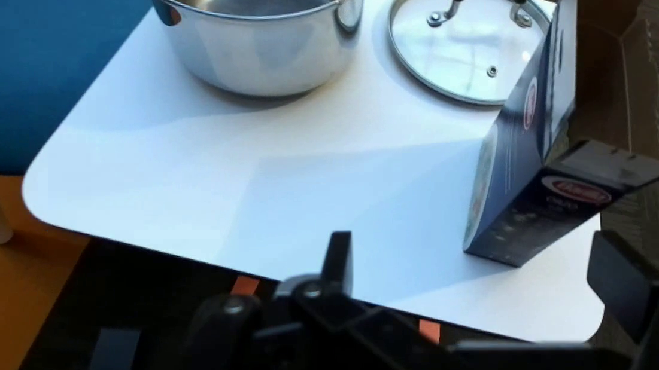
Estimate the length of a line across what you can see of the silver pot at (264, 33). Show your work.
Real size ≈ 14.0 cm
Edges: (170, 38), (358, 38)
Size in the image = 358 - 170 = 188 px
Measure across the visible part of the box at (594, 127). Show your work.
Real size ≈ 15.9 cm
Edges: (524, 263), (647, 25)
Size in the image = √((647 - 524)² + (263 - 25)²) = 268 px
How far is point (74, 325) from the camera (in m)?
0.853
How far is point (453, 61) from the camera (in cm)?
41.1
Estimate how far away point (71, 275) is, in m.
0.893
